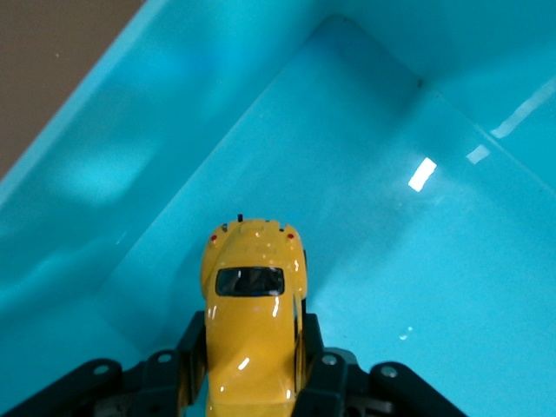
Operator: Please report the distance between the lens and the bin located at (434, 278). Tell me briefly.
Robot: I'd estimate 7.2 inches.
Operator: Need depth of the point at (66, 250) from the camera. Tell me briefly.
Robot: 5.3 inches from the camera.
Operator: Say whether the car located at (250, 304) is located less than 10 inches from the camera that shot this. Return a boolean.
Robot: true
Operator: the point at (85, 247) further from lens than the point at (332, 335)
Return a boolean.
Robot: false
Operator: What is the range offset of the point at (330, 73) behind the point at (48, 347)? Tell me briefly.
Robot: About 1.4 inches.
